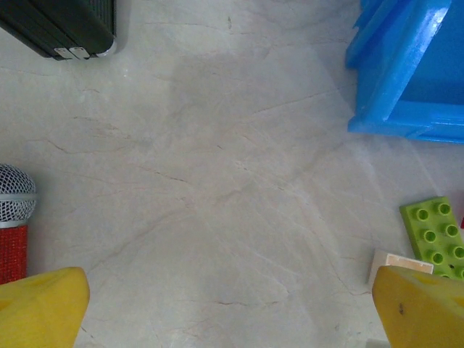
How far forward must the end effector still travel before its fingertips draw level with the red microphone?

It's 104 millimetres.

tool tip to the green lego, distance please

I estimate 190 millimetres.

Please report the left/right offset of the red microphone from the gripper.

Maybe 157 millimetres left.

